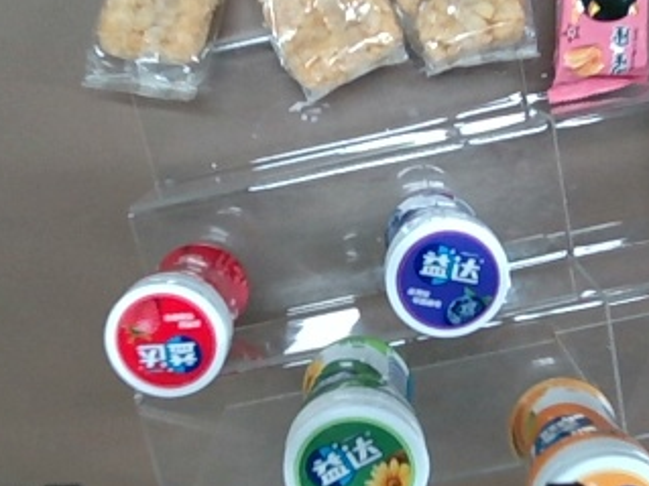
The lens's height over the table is 50.3 cm.
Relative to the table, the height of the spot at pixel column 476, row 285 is 16.7 cm.
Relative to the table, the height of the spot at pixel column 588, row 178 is 0.0 cm.
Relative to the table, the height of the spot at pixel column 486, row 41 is 5.4 cm.
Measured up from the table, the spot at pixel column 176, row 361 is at 16.8 cm.
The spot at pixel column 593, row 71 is 6.0 cm above the table.
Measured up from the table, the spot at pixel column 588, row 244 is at 0.0 cm.
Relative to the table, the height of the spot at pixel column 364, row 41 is 5.2 cm.
